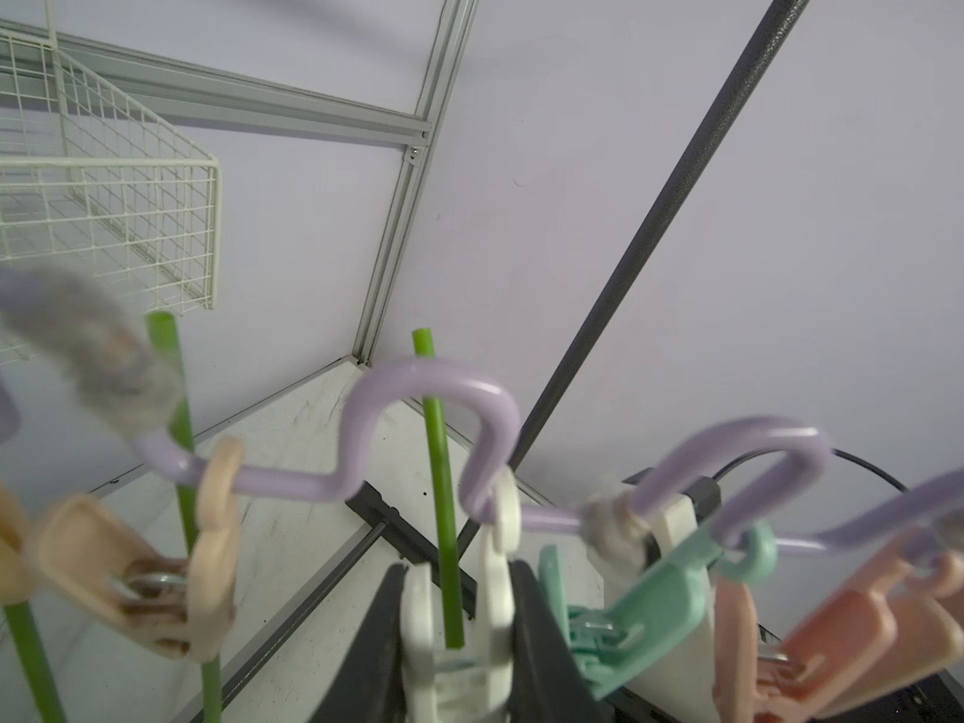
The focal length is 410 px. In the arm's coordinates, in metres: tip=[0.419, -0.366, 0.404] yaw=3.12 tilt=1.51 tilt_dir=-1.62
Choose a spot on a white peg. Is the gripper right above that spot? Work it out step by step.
White peg: pixel (495, 551)
Spot straight below the gripper: (461, 585)
Offset right in the picture ≈ 0.002 m
Offset up in the picture ≈ -0.001 m
Picture right, in the arm's axes = (cos(yaw), sin(yaw)) = (cos(3.12), sin(3.12)) = (-1.000, 0.022)
Picture up, in the arm's axes = (-sin(yaw), cos(yaw)) = (-0.022, -1.000)
Move = offset right · picture right + offset up · picture up = 0.002 · (-1.000, 0.022) + (-0.001) · (-0.022, -1.000) = (-0.002, 0.001) m
New position = tip + move = (0.419, -0.366) + (-0.002, 0.001) = (0.417, -0.365) m
Distance to move = √((-0.002)² + 0.001²) = 0.002 m
Lined up (within 0.02 m)? 0.002 < 0.02, so yes
